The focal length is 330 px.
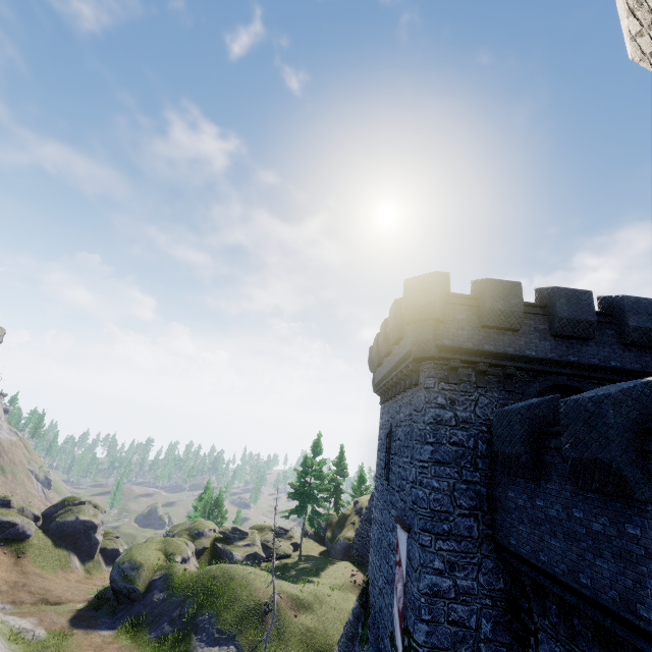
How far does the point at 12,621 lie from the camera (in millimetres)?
19766

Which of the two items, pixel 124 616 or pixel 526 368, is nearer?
pixel 526 368

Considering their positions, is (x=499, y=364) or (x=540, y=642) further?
(x=499, y=364)

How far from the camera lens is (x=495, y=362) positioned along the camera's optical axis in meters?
11.6

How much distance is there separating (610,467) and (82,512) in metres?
46.9

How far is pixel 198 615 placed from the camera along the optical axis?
19188 millimetres

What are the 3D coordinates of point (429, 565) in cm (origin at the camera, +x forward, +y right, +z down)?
(999, 317, 735)

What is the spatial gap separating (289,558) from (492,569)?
30.6m

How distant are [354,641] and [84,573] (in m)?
33.1

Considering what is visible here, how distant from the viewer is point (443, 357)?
11688 mm

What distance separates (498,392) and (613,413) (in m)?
5.84

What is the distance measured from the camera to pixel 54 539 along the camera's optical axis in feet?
107

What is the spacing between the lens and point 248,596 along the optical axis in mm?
19875

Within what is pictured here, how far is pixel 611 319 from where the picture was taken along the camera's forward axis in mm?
12117

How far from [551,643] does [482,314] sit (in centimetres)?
906

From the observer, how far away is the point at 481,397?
38.1ft

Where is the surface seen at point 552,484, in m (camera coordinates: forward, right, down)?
(7.91, 5.50, 3.84)

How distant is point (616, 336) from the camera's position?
39.1 feet

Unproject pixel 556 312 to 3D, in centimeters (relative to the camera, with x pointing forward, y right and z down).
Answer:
(1170, 828, -49)

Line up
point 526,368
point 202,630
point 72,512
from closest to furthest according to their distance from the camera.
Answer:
point 526,368, point 202,630, point 72,512

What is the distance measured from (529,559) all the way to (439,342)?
253 inches

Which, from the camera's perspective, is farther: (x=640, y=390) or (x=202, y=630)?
(x=202, y=630)

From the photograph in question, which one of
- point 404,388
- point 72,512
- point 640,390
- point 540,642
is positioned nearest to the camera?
point 640,390
